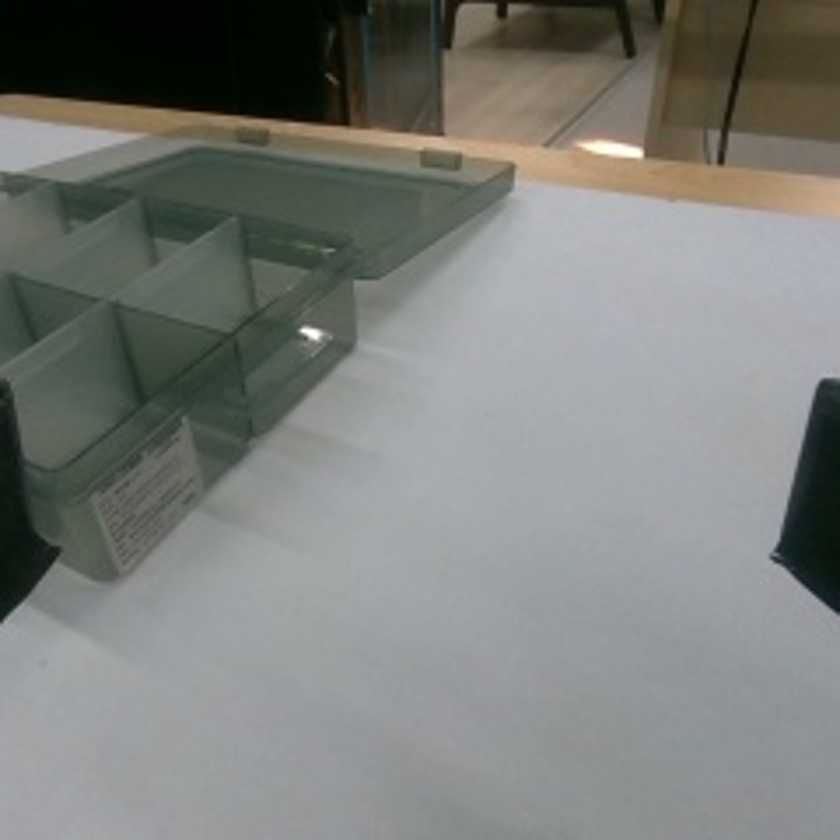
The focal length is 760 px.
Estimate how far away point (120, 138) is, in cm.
48.5
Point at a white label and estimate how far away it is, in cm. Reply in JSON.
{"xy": [148, 498], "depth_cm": 19.7}
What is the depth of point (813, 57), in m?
1.24
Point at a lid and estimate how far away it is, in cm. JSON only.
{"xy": [386, 197], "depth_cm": 37.7}
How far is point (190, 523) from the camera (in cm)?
21.5
